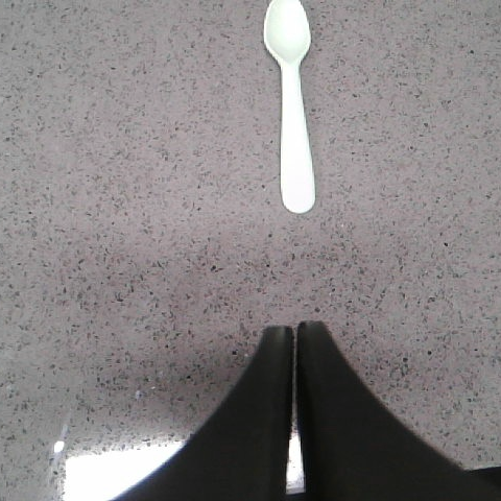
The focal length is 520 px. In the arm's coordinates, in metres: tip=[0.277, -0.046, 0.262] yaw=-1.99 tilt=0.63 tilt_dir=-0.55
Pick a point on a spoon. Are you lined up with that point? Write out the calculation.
Spoon: at (294, 116)
Where the gripper would land if lowered straight down: (255, 356)
Error right in the image ≈ 0.023 m
Error up in the image ≈ 0.153 m
Image right, in the arm's axes = (cos(yaw), sin(yaw)) = (cos(-1.99), sin(-1.99)) = (-0.407, -0.913)
Image up, in the arm's axes = (-sin(yaw), cos(yaw)) = (0.913, -0.407)
Move = error right × image right + error up × image up = 0.023 × (-0.407, -0.913) + 0.153 × (0.913, -0.407) = (0.130, -0.083) m
Target = tip + move = (0.277, -0.046) + (0.130, -0.083) = (0.407, -0.129) m
Length of the move = √(0.130² + (-0.083)²) = 0.154 m
Lined up (within 0.02 m)? 0.154 ≥ 0.02, so no
